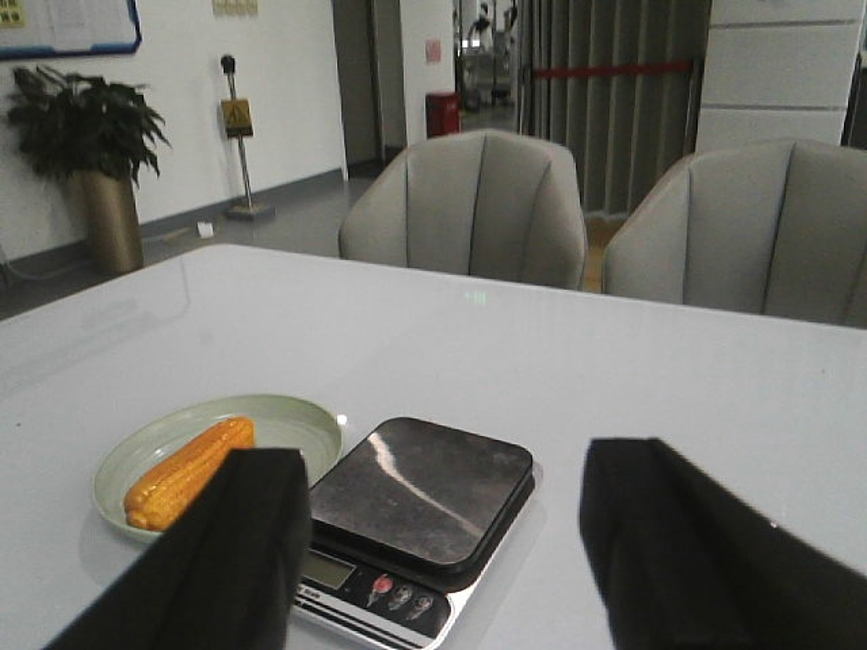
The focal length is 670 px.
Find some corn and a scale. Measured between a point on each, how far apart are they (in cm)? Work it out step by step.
Corn: at (160, 494), depth ≈ 48.3 cm
Scale: at (413, 511), depth ≈ 45.9 cm
Offset in the image plane ≈ 18.3 cm
Depth offset = 48.3 − 45.9 = 2.4 cm
Straight-line distance = √(offset in the image plane² + depth offset²) = √(18.3² + 2.4²) = 18.5 cm
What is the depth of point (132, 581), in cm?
7.8
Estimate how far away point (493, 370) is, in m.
0.73
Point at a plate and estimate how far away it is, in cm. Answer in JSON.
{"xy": [293, 423], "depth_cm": 62.1}
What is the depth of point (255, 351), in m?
0.80
